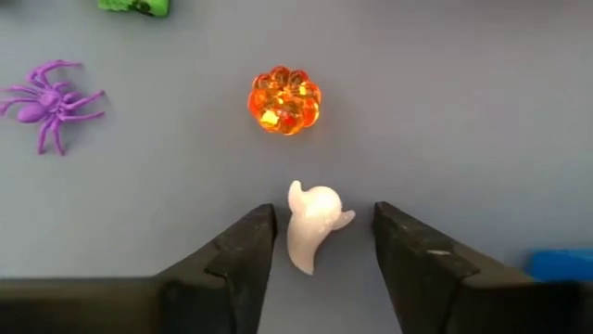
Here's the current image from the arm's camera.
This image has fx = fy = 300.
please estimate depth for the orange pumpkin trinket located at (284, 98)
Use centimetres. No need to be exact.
I'd say 9 cm.

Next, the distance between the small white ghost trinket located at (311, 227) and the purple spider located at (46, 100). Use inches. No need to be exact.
approx 4 in

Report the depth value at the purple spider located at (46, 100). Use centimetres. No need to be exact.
About 10 cm from the camera.

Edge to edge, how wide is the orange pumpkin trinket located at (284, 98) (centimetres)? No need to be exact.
I'd put it at 2 cm.

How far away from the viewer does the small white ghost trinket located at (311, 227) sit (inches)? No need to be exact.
The small white ghost trinket located at (311, 227) sits about 4 in away.

